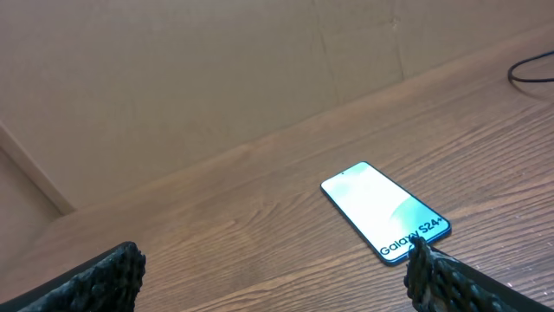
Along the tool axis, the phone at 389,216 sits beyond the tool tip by 173 mm.
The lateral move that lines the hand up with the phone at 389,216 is 121 mm to the right.
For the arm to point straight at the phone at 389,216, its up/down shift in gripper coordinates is 119 mm down.
